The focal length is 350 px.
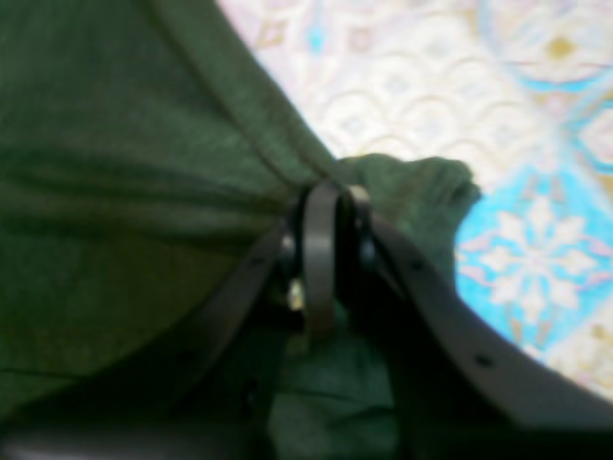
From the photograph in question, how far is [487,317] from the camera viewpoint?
0.18 m

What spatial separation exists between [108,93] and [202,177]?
5.4 cm

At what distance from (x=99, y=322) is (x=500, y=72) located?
229 millimetres

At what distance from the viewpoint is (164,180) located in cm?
15.8

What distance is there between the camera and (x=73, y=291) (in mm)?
163

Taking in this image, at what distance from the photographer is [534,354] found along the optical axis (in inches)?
7.07

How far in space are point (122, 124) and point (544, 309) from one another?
8.93 inches

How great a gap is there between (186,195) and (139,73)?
57 millimetres

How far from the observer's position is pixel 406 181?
163mm

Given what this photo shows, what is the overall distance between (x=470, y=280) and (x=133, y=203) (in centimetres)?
16.7

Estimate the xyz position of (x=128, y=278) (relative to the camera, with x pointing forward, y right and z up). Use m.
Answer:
(0.163, -0.079, -0.022)

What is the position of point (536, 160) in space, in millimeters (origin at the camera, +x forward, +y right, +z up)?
(175, 121, 37)

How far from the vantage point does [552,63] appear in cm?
17.2

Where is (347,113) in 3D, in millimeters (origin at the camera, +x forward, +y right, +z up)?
(176, 21, 59)

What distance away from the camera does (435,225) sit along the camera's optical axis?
16.4 cm

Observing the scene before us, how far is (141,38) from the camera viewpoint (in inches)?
6.22

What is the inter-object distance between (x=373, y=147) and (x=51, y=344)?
6.90 inches

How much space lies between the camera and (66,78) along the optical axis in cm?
15.9
